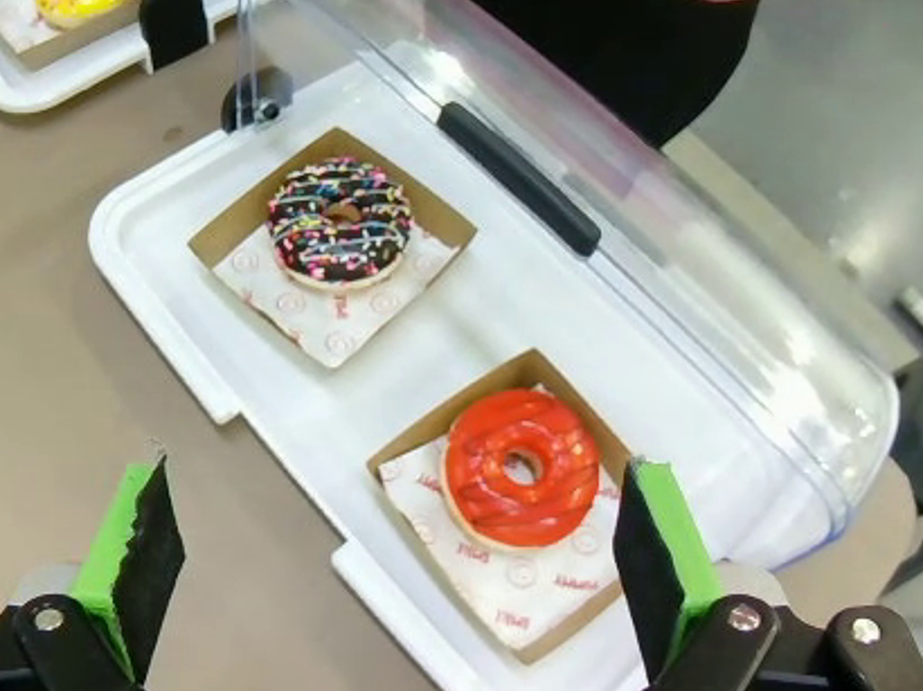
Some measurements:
(1) If things can only be pushed leftward in the camera's view, which of the red glazed donut at <525, 424> or the dark sprinkled donut at <341, 217> should be pushed to widen the gap between them?
a: the red glazed donut
b: the dark sprinkled donut
Solution: b
(2) Which of the red glazed donut at <525, 424> or the dark sprinkled donut at <341, 217> could be slid left, as the camera sees it, without getting any closer to the other?
a: the dark sprinkled donut
b: the red glazed donut
Solution: a
